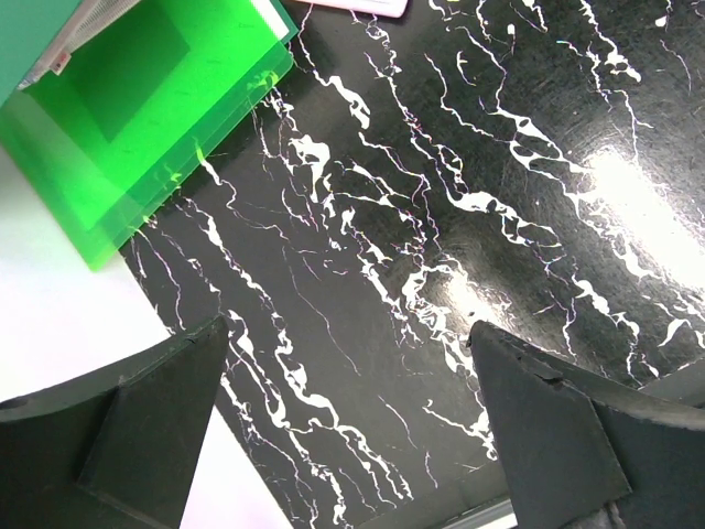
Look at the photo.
The depth of the surface at (544, 90) is thirty centimetres.
The depth of the surface at (423, 501) is thirty-seven centimetres.
The depth of the surface at (379, 406) is thirty-seven centimetres.
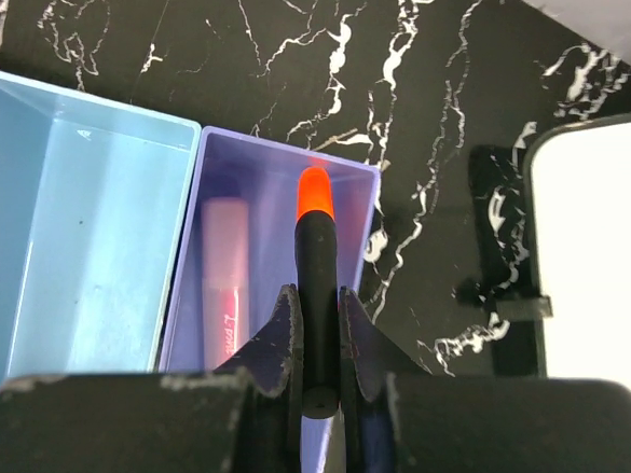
The depth of the surface at (0, 99) is sixteen centimetres.
The depth of the surface at (498, 233) is twenty-eight centimetres.
The depth of the surface at (471, 155) is twenty-seven centimetres.
